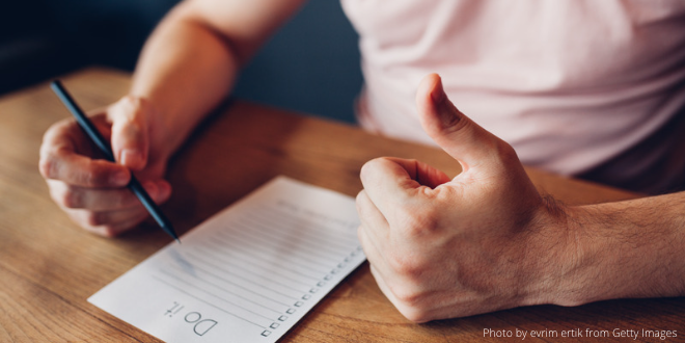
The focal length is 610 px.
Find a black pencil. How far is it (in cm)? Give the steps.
Pixel: (110, 157)
Endpoints: (52, 82), (179, 242)
Apparent size = √((179 − 52)² + (242 − 82)²) = 204 px
Real size ≈ 15.5 cm
Depth = focal length × real size ÷ apparent size = 610 × 15.5 ÷ 204 = 46.3 cm
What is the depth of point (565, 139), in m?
0.553
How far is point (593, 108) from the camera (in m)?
0.535
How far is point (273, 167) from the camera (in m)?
0.535
